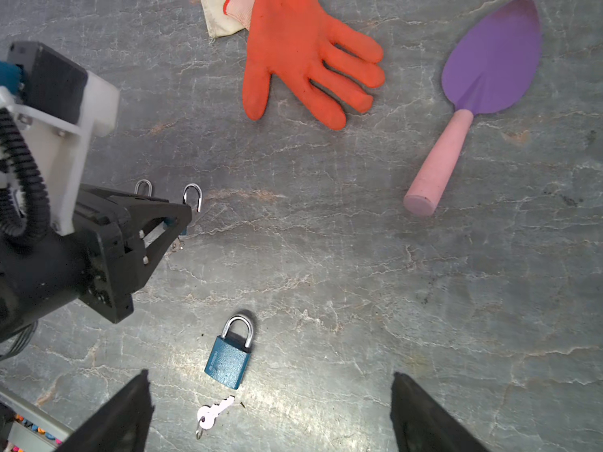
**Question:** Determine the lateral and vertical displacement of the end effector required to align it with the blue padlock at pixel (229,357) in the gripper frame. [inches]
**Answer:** left: 1.4 in, then down: 5.1 in

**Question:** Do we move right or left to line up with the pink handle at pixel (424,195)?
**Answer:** right

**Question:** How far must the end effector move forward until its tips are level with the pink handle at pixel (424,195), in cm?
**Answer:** 14.8 cm

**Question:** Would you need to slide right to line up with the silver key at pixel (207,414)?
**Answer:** no

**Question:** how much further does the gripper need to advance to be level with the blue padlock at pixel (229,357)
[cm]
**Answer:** 12.3 cm

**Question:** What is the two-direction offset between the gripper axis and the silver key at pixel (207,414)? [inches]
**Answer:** left: 2.4 in, then down: 7.3 in

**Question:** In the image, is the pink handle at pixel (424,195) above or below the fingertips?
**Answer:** above

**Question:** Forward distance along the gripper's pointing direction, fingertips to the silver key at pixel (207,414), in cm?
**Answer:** 10.7 cm

